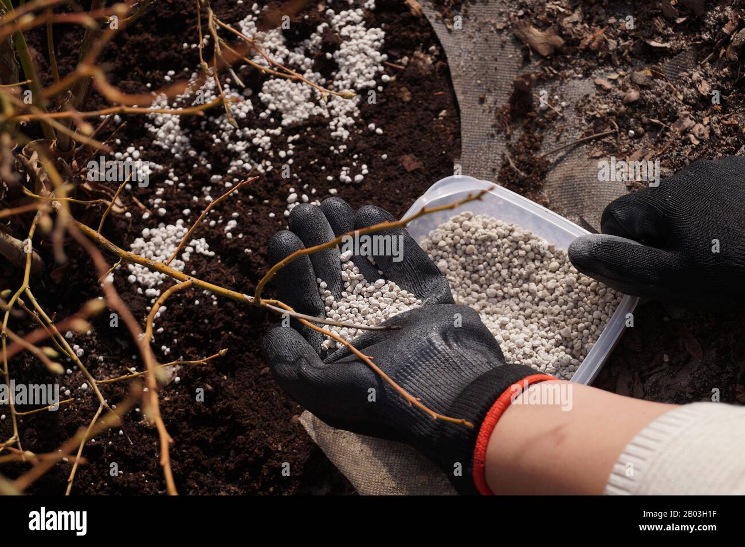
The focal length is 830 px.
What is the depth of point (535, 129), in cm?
65.8
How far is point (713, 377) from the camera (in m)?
0.589
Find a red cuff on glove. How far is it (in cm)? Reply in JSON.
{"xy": [492, 423], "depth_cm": 49.5}
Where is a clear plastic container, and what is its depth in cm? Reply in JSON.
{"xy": [531, 223], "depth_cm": 63.4}
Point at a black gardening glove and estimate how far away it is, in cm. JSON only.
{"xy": [404, 354], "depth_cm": 55.1}
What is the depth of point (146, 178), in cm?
66.6
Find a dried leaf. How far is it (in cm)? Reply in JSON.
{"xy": [538, 38], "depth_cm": 66.0}
